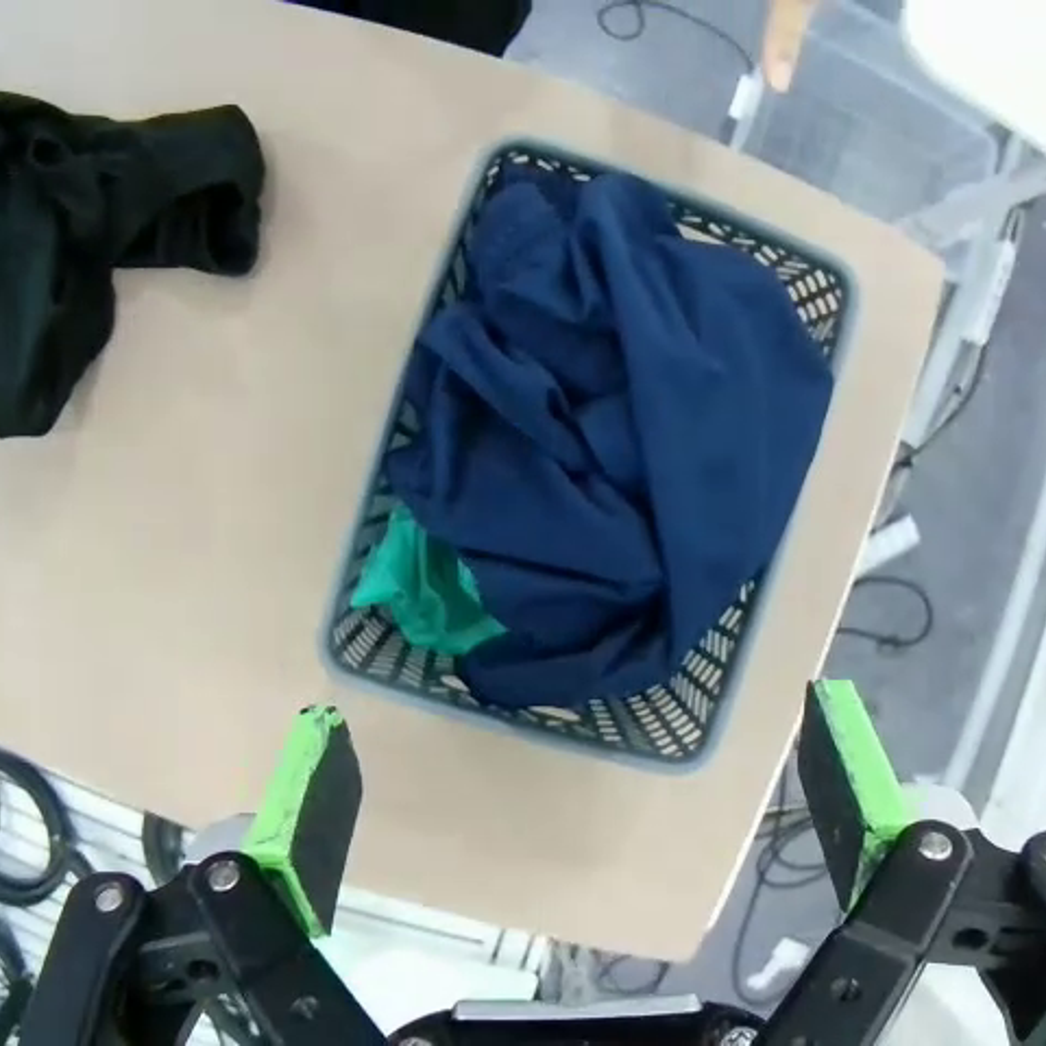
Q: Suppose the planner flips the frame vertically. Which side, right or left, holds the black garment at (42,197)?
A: left
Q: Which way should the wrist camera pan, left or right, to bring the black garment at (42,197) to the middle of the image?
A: left
